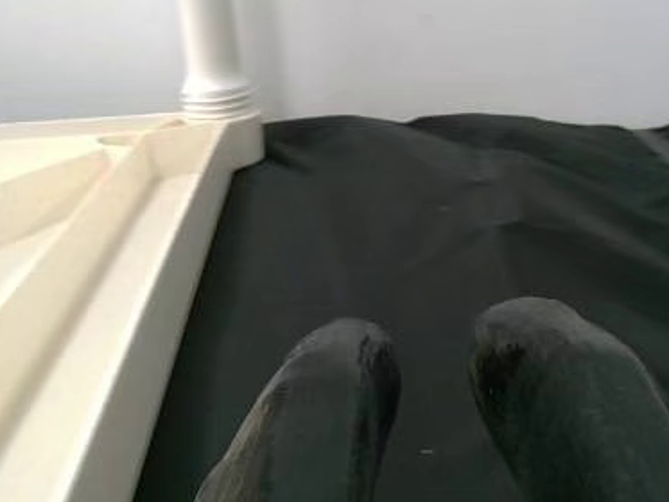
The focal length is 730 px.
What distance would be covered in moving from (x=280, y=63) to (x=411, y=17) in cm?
10.5

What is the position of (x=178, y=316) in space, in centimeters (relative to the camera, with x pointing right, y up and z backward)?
(-5.4, -2.3, -25.4)

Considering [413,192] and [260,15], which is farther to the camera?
[260,15]

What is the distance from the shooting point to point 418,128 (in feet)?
1.65

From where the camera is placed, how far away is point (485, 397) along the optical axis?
0.292 feet

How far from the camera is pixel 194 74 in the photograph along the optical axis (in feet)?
1.56

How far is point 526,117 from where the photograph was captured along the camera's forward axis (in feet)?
1.72

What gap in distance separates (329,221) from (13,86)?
1.235 feet

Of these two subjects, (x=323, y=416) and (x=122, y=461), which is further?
(x=122, y=461)

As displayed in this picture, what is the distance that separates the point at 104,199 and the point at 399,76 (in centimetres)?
29.5

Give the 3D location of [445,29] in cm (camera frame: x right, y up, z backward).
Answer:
(8.2, 16.2, -52.9)

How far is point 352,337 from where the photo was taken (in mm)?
91

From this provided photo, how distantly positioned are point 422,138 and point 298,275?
196 mm

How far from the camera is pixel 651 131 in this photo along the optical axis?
50.7 centimetres

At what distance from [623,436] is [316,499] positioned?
2.8 centimetres

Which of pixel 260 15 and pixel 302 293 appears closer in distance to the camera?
pixel 302 293

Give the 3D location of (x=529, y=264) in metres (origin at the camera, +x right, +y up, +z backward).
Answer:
(0.083, -0.006, -0.302)

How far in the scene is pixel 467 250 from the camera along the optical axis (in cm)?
31.5

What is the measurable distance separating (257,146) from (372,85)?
0.459 ft

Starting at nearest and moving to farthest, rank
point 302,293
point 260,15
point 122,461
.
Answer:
point 122,461, point 302,293, point 260,15

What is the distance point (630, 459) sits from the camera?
0.06m

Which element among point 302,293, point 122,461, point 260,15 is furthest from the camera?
point 260,15

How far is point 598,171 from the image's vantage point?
1.391ft
